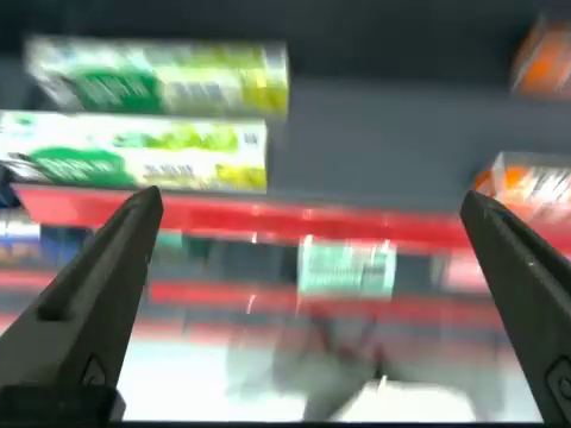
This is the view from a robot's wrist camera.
The spot at <256, 161> appears at a camera distance of 29.5 centimeters.
Measured in 3D, the distance from the spot at <400, 222> to the spot at <240, 194> is 13.9 centimeters.
The camera sees the spot at <240, 194> at a depth of 33.5 centimeters.
The range from the camera to the spot at <351, 85> is 37.3 centimeters.
